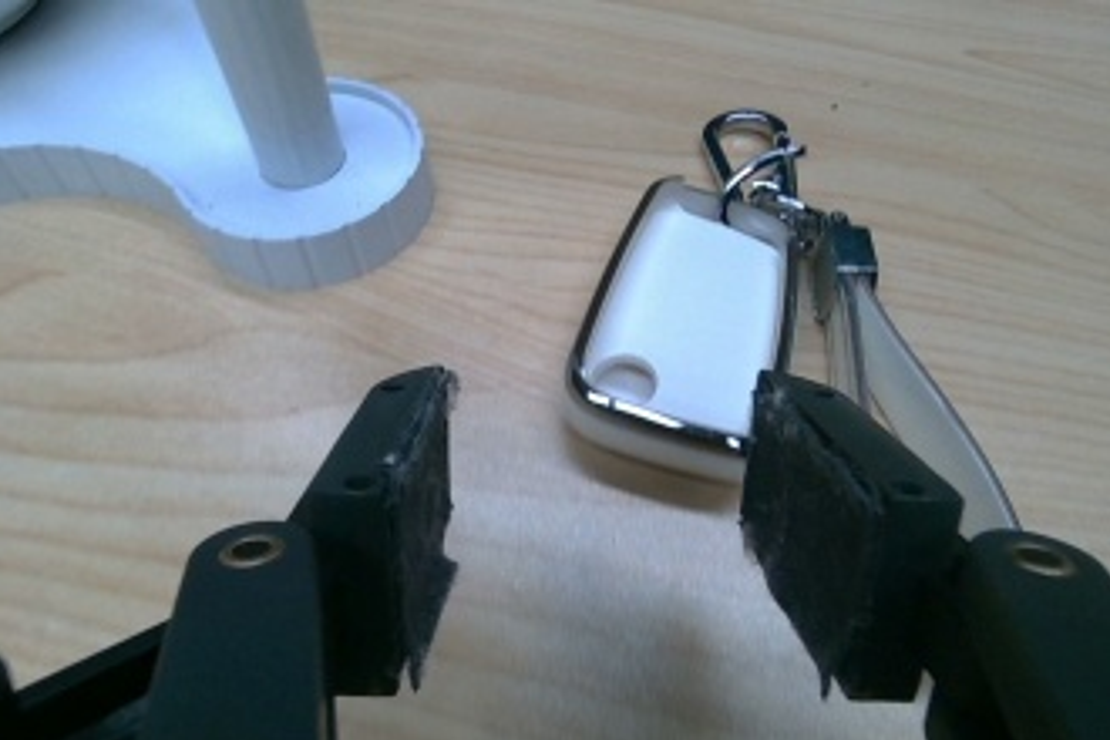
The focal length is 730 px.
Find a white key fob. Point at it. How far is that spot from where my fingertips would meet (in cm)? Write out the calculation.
Where the fingertips would meet: pixel (598, 445), depth ≈ 11.2 cm
White key fob: pixel (681, 334), depth ≈ 14.5 cm
Forward = object depth − fingertip depth = 14.5 − 11.2 = 3.3 cm
Right of the fingertips ≈ 1.9 cm
Down from the fingertips ≈ -2.0 cm
Straight-line distance = √(forward² + right² + down²) = √(3.3² + 1.9² + (-2.0)²) = 4.3 cm
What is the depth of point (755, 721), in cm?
11.7
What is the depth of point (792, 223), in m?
0.17
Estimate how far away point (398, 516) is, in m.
0.07
